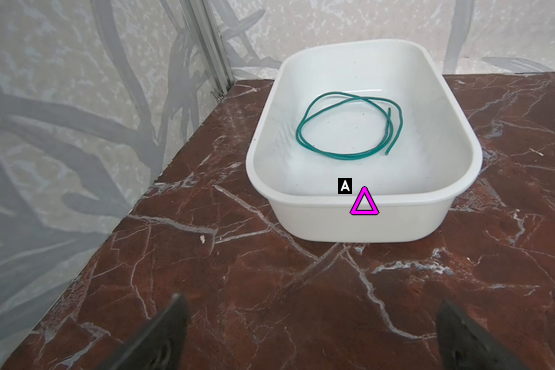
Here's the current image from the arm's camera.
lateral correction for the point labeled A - right
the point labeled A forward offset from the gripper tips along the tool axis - 2.7 inches
